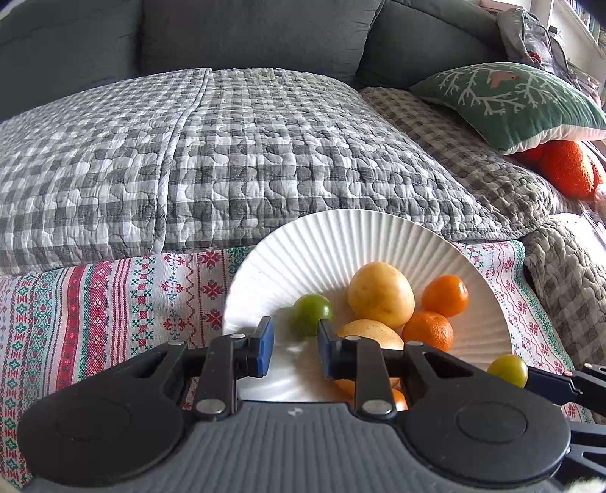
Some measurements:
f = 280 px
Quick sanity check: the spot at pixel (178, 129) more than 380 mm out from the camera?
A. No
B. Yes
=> A
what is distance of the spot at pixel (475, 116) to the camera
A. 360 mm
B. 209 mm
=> A
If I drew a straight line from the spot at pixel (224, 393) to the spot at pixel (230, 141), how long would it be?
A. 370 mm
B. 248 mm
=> B
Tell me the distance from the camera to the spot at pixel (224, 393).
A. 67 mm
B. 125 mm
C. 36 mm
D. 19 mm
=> A
